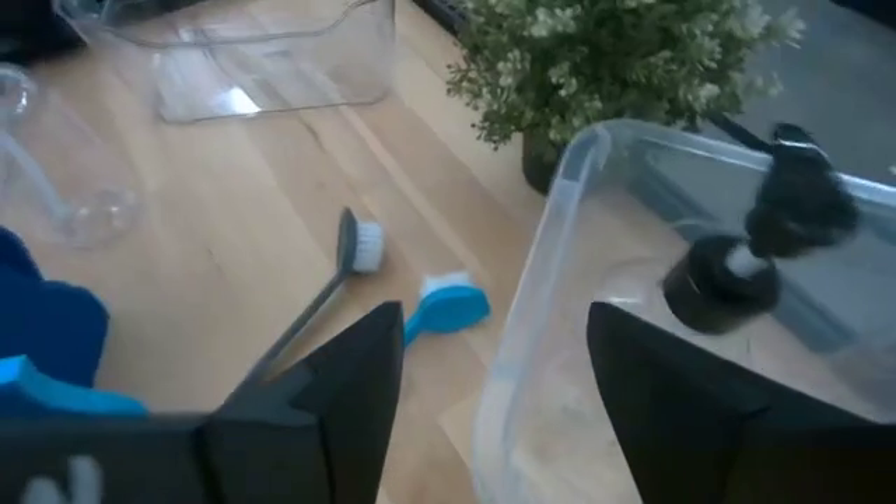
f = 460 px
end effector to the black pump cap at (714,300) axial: 4.0cm
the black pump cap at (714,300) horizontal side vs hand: right
